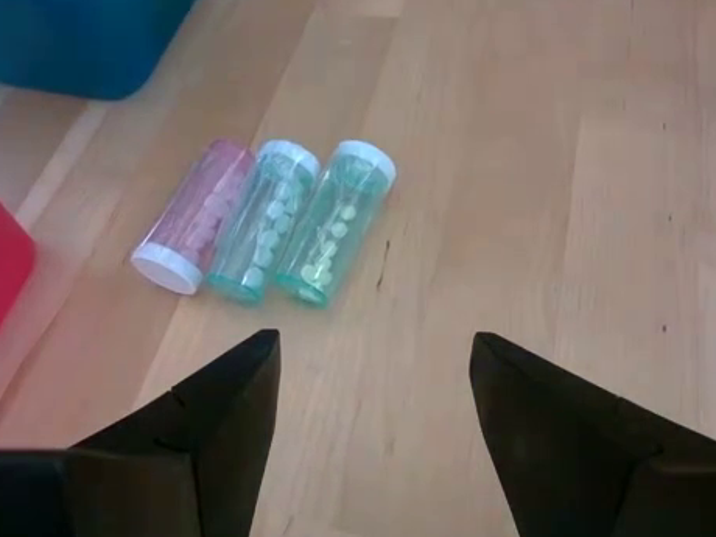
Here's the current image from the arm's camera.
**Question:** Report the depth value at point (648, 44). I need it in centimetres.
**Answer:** 25.2 cm

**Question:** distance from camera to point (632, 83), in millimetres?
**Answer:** 241 mm

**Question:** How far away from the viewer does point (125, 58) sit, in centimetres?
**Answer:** 23.5 cm

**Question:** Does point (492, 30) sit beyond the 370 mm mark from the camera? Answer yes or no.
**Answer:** No

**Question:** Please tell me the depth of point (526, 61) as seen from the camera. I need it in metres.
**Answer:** 0.251 m

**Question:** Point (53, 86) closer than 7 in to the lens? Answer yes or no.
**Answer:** No

